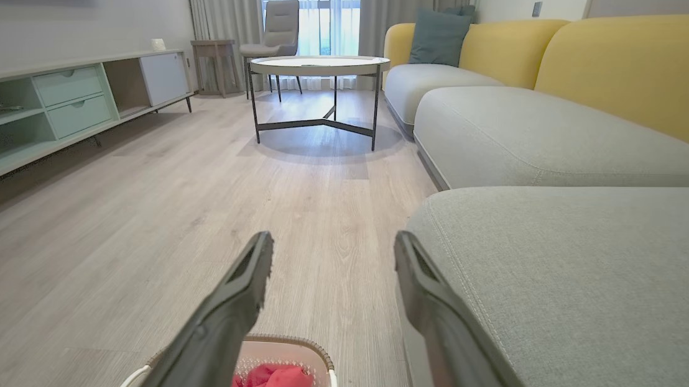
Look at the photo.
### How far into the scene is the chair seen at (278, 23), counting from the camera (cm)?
approximately 329.8 cm

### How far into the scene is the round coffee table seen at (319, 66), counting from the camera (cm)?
approximately 159.9 cm

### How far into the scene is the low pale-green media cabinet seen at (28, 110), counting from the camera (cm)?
approximately 123.7 cm

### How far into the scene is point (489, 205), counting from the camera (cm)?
approximately 50.0 cm

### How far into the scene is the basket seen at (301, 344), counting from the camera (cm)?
approximately 50.1 cm

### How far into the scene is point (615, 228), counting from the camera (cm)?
approximately 41.6 cm

